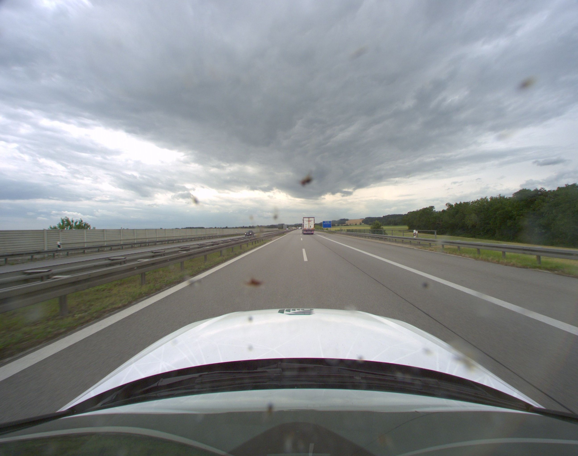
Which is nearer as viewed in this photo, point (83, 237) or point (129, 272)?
point (129, 272)

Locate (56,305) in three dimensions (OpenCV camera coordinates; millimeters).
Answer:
(-4760, 1560, 4357)

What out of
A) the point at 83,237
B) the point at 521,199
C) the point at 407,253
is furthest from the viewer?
the point at 521,199

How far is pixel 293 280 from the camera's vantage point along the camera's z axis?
6.38 m

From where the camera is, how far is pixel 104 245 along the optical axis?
2039cm

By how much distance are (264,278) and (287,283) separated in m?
0.96

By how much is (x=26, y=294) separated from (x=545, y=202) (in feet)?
366

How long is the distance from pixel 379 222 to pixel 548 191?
7417 centimetres

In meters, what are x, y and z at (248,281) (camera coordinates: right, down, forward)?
(-1.30, 1.57, 6.24)

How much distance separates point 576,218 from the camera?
60.8 meters

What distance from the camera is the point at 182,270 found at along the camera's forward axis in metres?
7.98

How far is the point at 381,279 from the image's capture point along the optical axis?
20.8ft

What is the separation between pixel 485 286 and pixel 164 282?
8.56 metres

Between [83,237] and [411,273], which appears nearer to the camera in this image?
[411,273]

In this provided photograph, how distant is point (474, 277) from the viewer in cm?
648

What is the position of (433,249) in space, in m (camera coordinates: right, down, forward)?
(8.87, 1.39, 13.67)

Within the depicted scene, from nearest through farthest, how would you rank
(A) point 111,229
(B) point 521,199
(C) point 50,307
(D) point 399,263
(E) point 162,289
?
1. (C) point 50,307
2. (E) point 162,289
3. (D) point 399,263
4. (A) point 111,229
5. (B) point 521,199

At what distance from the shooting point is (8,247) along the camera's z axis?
49.1ft

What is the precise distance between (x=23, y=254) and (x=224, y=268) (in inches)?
658

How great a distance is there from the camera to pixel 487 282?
596 centimetres

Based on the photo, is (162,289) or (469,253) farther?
(469,253)

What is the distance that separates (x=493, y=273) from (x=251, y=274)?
7.92 metres

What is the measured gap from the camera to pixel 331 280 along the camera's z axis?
6.27m
